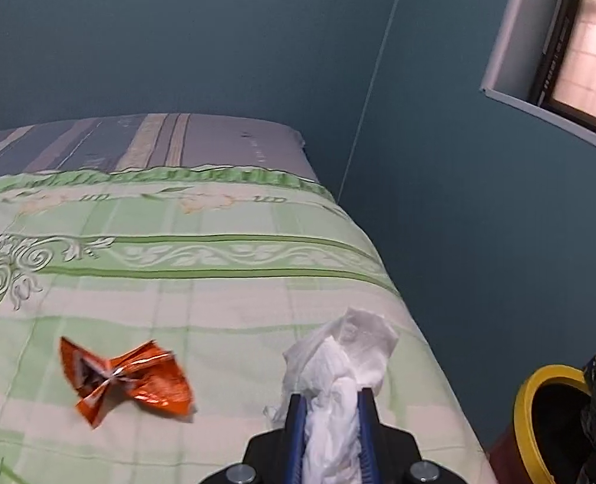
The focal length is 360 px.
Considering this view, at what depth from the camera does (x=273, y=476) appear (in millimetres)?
70

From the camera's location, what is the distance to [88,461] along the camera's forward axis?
0.790ft

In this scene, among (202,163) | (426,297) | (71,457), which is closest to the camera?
(71,457)

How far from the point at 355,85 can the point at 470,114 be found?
793mm

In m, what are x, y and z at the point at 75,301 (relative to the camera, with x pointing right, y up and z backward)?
(-0.292, -0.063, -0.407)

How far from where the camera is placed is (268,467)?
7.4cm

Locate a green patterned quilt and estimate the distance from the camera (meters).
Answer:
(150,280), 0.467 meters

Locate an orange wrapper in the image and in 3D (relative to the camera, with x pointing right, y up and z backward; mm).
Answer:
[125, 379], at (-166, -120, -297)

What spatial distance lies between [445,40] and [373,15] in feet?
1.724

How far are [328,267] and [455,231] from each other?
1.938 feet

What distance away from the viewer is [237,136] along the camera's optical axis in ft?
4.127

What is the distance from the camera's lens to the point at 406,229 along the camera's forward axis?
4.010 ft

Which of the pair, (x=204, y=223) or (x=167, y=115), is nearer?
(x=204, y=223)

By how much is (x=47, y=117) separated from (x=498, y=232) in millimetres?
1867

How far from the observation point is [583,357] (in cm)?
50.2

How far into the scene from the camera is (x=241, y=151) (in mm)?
1095

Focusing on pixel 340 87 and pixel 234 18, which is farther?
pixel 340 87

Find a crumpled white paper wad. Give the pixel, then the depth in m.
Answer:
(338, 444), 0.096 m

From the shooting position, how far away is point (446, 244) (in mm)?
994

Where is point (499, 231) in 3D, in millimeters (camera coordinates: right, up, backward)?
(482, 43, -786)
